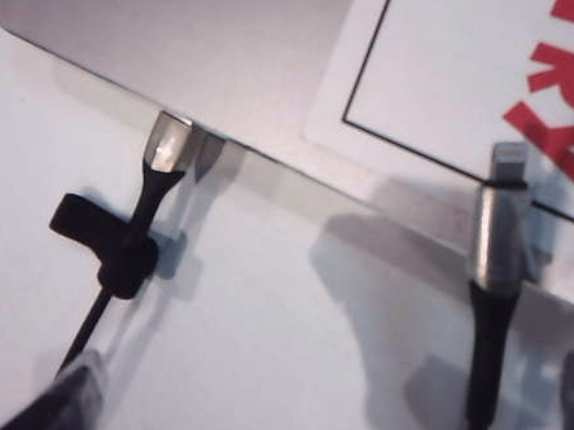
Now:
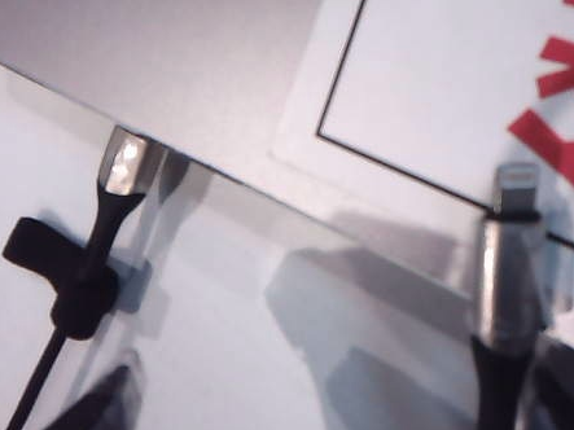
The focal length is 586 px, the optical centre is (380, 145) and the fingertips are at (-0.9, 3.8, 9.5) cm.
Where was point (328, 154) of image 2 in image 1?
[352, 137]
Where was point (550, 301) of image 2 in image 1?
[534, 256]
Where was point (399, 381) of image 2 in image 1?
[409, 336]
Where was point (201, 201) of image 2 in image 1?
[233, 180]
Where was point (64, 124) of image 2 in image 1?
[106, 112]
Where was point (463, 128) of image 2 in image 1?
[466, 116]
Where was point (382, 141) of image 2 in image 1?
[398, 127]
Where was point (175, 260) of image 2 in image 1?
[209, 232]
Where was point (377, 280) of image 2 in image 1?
[388, 248]
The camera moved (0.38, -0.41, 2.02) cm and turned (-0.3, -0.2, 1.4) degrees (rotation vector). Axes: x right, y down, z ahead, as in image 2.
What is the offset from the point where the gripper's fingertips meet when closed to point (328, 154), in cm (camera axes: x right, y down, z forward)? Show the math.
Same point in image 1: (352, 137)
Lens distortion: small
Without the rotation = (352, 137) rotated by (0.3, 0.2, -1.4) degrees = (354, 135)
Shift in x = 354 − 328 = 26 px
Pixels from centre = 354 − 380 = -26 px
Depth = (focal length × move right − pixels from centre × move ahead) / shift = (586 × 0.38 − (-26) × 2.02) / 26 = (222.68 − (-52.52)) / 26 = 275.2 / 26 = 10.6 cm
Right of the camera = (x − centre x) × depth / focal length = (328 − 380) × 10.6 / 586 = -0.9 cm
Down from the camera = (y − centre y) × depth / focal length = (154 − 145) × 10.6 / 586 = 0.2 cm
Offset = (right, down, depth) − fingertips = (-0.9, 0.2, 10.6) − (-0.9, 3.8, 9.5) = (0.0, -3.6, 1.1) cm
Would the fingertips close on that exact spot? no
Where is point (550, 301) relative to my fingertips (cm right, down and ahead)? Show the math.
Same point in image 1: (534, 256)
Lens distortion: small
Without the rotation = (534, 256) rotated by (0.3, 0.2, -1.4) degrees = (539, 249)
Shift in y = 249 − 301 = -52 px
Pixels from centre = 249 − 145 = 104 px
Depth = (focal length × move down − pixels from centre × move ahead) / shift = (586 × (-0.41) − 104 × 2.02) / (-52) = (-240.26 − 210.08) / (-52) = -450.34 / (-52) = 8.7 cm
Right of the camera = (x − centre x) × depth / focal length = (550 − 380) × 8.7 / 586 = 2.5 cm
Down from the camera = (y − centre y) × depth / focal length = (301 − 145) × 8.7 / 586 = 2.3 cm
Offset = (right, down, depth) − fingertips = (2.5, 2.3, 8.7) − (-0.9, 3.8, 9.5) = (3.4, -1.5, -0.8) cm
Would the fingertips close on that exact spot? no
